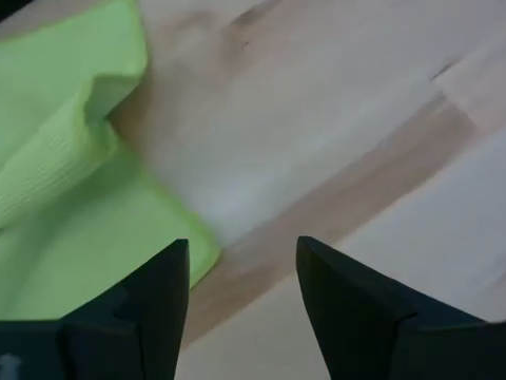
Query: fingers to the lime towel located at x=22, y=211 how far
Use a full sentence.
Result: The distance separating the lime towel located at x=22, y=211 from the fingertips is 9.8cm.
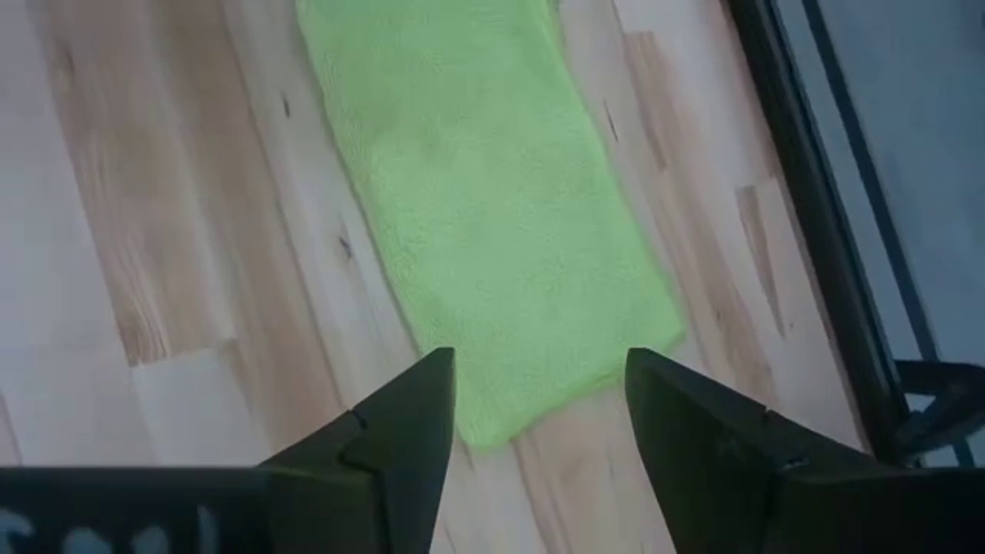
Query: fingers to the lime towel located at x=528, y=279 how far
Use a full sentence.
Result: The distance separating the lime towel located at x=528, y=279 from the fingertips is 17.1cm.
